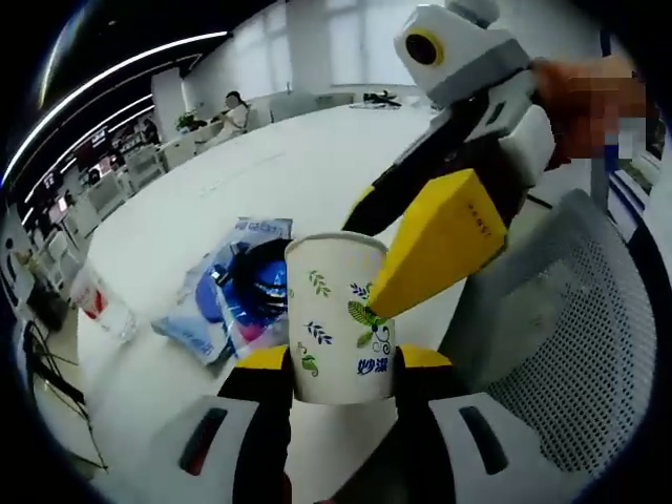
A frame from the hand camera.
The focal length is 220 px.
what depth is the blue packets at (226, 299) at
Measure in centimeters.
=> Close to 21.1 centimeters.
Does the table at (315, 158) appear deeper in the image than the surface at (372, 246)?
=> Yes.
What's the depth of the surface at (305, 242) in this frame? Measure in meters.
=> Roughly 0.110 meters from the viewpoint.
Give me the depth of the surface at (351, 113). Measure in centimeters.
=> Looks like 114.9 centimeters.
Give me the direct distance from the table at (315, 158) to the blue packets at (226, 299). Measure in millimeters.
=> Best guess: 458 millimeters.
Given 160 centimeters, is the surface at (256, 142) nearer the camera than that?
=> Yes.
